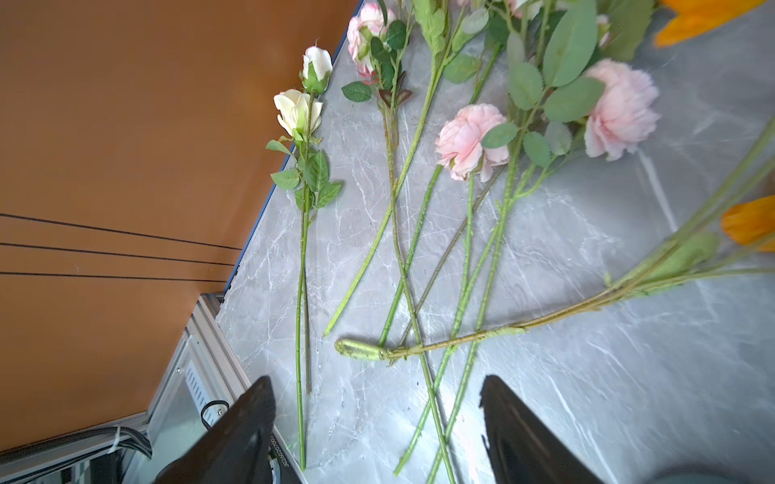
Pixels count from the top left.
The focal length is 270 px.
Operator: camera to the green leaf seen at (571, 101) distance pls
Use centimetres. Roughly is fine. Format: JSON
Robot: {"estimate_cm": 21}
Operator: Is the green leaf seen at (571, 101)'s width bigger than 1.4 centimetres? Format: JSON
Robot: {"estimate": true}
